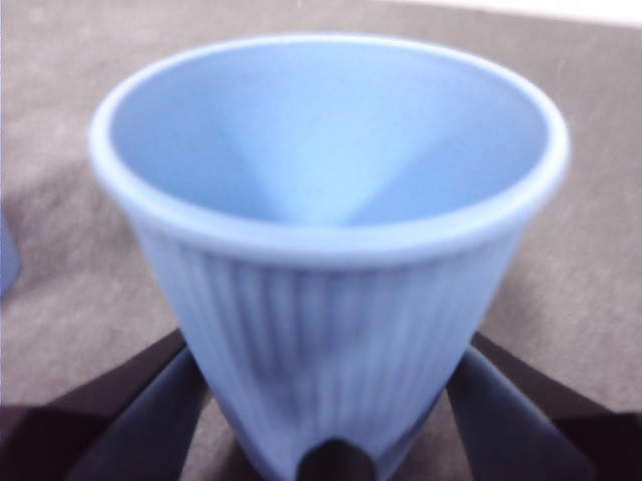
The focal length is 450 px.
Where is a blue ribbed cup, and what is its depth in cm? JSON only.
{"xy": [328, 194], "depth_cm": 12.6}
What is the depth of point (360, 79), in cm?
11.1
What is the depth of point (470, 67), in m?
0.093
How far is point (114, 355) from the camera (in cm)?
16.5
